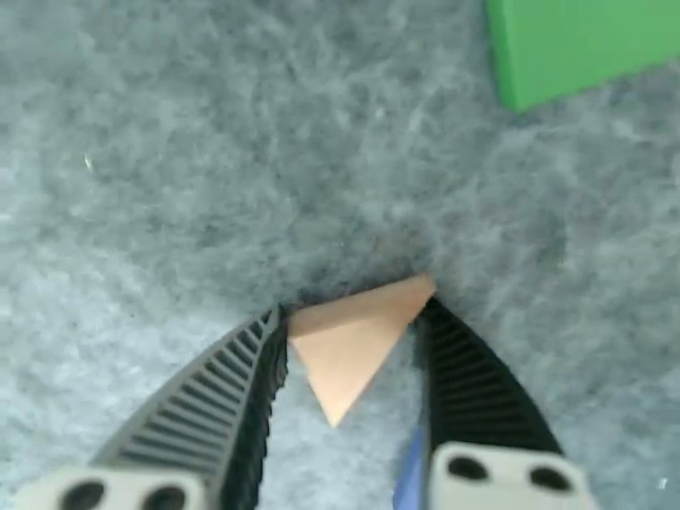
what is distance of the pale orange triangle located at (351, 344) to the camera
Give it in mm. Approximately 109 millimeters.
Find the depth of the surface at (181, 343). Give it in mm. Approximately 117 millimeters.
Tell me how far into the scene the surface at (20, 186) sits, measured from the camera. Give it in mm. Approximately 97 millimeters.
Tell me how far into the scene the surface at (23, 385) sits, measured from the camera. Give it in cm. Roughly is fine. Approximately 12 centimeters.
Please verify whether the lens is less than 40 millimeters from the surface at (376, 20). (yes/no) No.
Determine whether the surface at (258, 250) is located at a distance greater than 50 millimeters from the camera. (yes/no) Yes.
